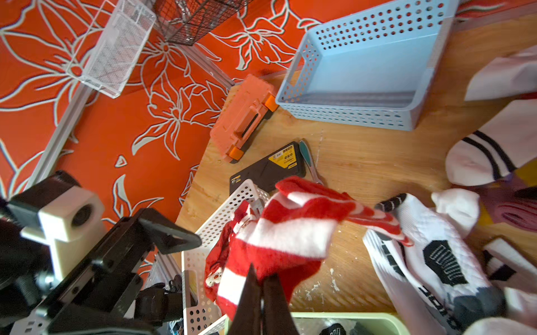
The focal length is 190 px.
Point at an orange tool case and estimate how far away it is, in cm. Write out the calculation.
Location: (252, 105)
Edges: (219, 150), (268, 83)
Size in the image = √((268 − 219)² + (150 − 83)²) = 83 px
Physical size ≈ 25.8 cm
Distance from the camera = focal length × physical size ÷ size in the image = 190 × 25.8 ÷ 83 = 59.1 cm
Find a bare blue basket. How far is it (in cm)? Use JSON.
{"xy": [370, 55], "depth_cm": 43.9}
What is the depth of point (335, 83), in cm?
47.7
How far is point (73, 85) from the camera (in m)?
0.570
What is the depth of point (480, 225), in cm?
24.2
